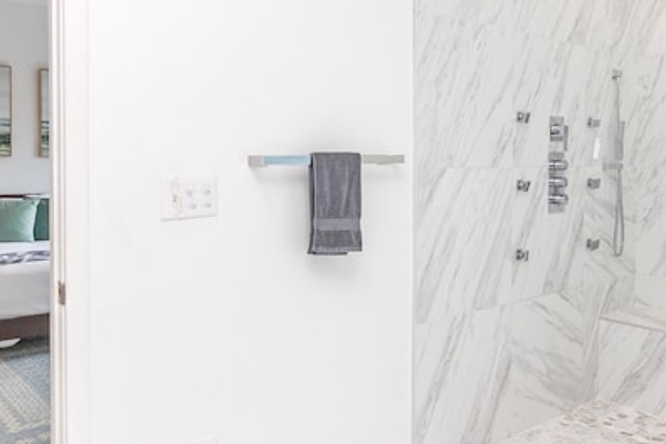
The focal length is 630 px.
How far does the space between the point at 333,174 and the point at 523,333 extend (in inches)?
53.1

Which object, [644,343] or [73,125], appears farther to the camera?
[644,343]

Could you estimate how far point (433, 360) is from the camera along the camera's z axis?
8.20ft

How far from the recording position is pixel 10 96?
5.82 m

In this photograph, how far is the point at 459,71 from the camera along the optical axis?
250 cm

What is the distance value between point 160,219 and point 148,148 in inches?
7.8

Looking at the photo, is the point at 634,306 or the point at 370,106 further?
the point at 634,306

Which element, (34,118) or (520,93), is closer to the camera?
(520,93)

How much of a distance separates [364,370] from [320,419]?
0.23 m

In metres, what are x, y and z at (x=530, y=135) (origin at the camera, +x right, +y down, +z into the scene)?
(0.89, -0.39, 2.82)

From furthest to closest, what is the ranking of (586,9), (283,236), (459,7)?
1. (586,9)
2. (459,7)
3. (283,236)

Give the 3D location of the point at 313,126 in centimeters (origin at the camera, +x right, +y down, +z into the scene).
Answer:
(-6, -32, 209)

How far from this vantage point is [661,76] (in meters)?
3.29

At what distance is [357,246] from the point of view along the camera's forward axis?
207 centimetres

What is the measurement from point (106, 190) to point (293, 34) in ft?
2.53

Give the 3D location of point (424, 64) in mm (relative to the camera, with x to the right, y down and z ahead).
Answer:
(350, -600, 2372)

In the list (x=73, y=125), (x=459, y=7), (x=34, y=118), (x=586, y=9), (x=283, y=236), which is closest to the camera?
(x=73, y=125)

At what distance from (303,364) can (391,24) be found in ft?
4.03

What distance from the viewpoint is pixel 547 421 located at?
9.79 ft

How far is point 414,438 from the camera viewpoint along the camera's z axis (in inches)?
97.2

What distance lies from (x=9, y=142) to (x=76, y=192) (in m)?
4.87

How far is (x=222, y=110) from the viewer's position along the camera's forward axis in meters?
1.87

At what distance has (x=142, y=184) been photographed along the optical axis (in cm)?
174
